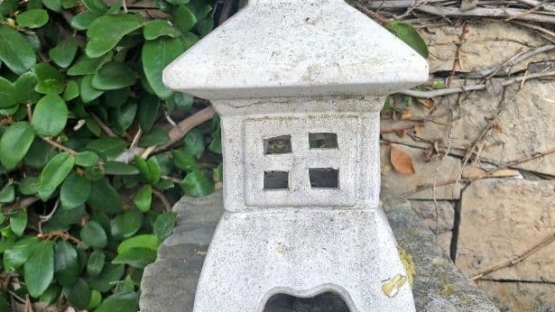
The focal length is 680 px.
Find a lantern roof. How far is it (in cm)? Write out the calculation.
Location: (295, 37)
Edges: (163, 71), (418, 53)
Size in the image = sqrt((418 - 163)^2 + (71 - 53)^2) = 256 px
True size: about 23.0 cm
Distance = focal length * true size / size in the image = 680 * 23.0 / 256 = 61.1 cm
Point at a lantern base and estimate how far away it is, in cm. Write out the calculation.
Location: (302, 272)
Edges: (199, 278), (411, 274)
Size in the image = sqrt((411 - 199)^2 + (278 - 274)^2) = 212 px
True size: about 21.4 cm
Distance = focal length * true size / size in the image = 680 * 21.4 / 212 = 68.6 cm
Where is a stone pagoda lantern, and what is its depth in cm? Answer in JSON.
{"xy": [300, 152], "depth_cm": 67.9}
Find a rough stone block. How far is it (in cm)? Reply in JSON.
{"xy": [506, 132], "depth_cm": 111.7}
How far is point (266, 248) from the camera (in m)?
0.684
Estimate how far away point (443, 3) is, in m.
1.076
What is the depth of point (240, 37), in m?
0.622
